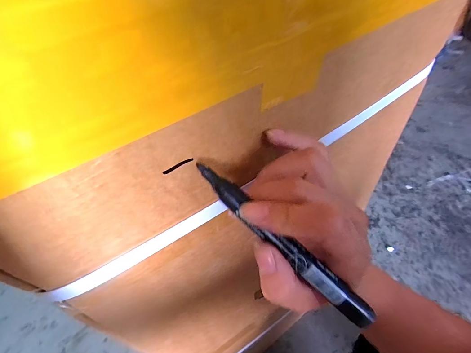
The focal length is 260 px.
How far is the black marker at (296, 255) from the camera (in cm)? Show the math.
Edge pixels: (196, 165), (372, 324)
Actual span across the view ≈ 13.5 cm
Span in pixels = √((372 − 196)² + (324 − 165)²) = 237 px
Distance from the camera = focal length × actual span / span in pixels = 260 × 13.5 / 237 = 14.8 cm
